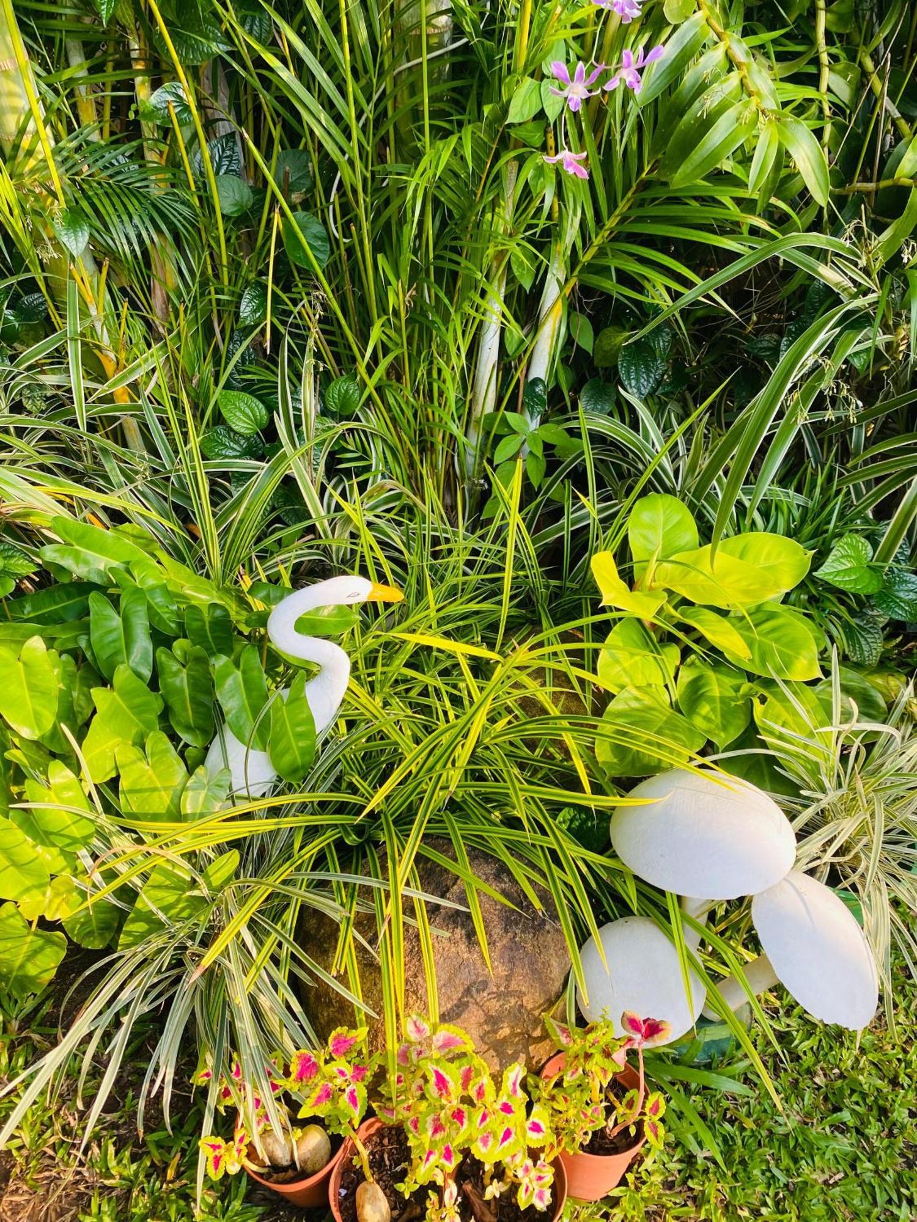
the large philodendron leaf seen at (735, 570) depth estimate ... 5.1 feet.
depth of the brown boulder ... 4.5 feet.
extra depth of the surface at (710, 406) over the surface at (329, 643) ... 2.5 feet.
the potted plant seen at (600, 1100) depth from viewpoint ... 4.1 feet.
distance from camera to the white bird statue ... 4.6 feet.
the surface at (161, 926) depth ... 4.5 feet.
